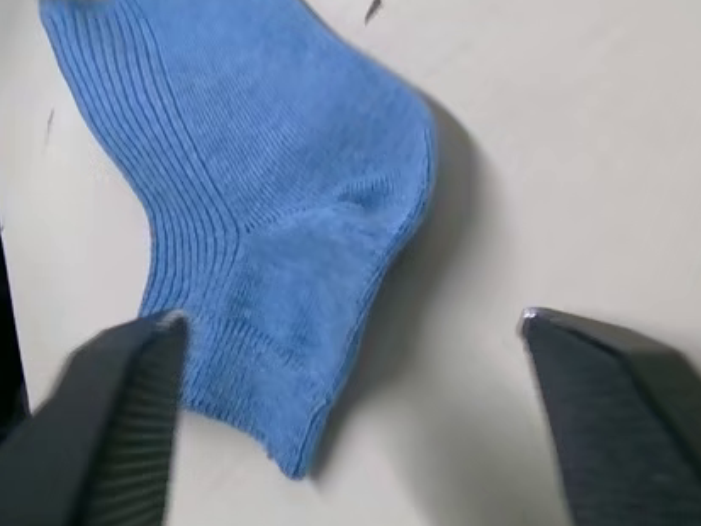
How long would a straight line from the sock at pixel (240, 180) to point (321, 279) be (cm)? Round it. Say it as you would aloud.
Four centimetres
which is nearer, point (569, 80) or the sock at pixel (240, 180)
Point (569, 80)
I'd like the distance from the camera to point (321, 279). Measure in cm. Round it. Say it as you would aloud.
Fourteen centimetres
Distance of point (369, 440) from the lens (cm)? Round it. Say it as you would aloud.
Thirteen centimetres
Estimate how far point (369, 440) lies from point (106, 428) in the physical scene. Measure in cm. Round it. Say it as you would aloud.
Seven centimetres
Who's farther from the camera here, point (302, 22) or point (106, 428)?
Point (302, 22)
